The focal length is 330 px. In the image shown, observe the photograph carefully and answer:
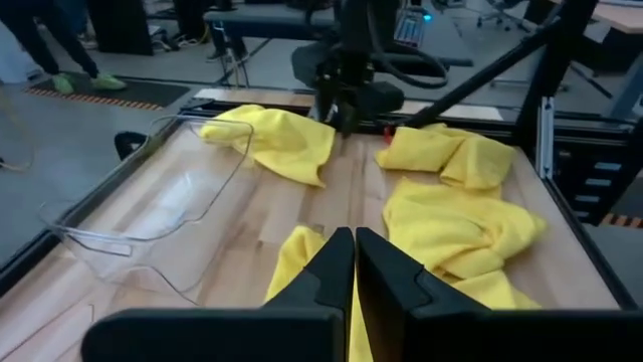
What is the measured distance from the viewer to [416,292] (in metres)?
0.06

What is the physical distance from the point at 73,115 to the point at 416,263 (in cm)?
329.5

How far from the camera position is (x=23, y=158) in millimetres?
2116

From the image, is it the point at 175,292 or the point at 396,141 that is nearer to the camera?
the point at 175,292

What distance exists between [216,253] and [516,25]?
564.6 cm

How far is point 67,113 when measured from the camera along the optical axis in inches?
103.50

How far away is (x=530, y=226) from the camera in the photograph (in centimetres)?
42.8

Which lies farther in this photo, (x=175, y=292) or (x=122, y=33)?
(x=122, y=33)

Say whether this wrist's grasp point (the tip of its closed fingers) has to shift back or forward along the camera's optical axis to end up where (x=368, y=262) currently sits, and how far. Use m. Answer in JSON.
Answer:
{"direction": "back", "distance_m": 0.026}

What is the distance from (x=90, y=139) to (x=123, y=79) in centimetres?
117.8

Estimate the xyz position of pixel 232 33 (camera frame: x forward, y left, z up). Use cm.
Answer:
(97.6, 27.7, 45.4)

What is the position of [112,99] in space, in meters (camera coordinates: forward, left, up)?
(2.841, 1.870, 0.751)

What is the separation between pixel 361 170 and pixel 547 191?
0.31 meters

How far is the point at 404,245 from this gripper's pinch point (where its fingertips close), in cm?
30.0

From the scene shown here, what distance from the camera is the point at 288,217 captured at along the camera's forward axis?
0.49 meters

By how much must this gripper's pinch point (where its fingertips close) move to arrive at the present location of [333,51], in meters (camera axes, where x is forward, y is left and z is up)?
(0.289, 0.000, 0.182)

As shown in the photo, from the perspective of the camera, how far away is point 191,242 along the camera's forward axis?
0.45 m

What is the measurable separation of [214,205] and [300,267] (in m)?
0.20

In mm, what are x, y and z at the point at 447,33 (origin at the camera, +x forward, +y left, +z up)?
(1079, -411, 502)

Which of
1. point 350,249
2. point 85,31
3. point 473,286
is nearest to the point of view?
point 350,249

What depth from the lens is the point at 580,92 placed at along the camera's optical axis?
2994mm

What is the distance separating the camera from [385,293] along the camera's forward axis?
0.229 ft

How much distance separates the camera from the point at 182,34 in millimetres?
4127

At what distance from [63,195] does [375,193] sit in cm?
202.4

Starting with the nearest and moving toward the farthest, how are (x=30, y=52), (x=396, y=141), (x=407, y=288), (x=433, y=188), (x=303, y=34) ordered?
1. (x=407, y=288)
2. (x=433, y=188)
3. (x=396, y=141)
4. (x=303, y=34)
5. (x=30, y=52)

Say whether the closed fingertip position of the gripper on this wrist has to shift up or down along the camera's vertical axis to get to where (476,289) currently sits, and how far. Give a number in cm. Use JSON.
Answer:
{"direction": "down", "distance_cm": 10.0}

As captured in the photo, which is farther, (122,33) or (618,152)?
(122,33)
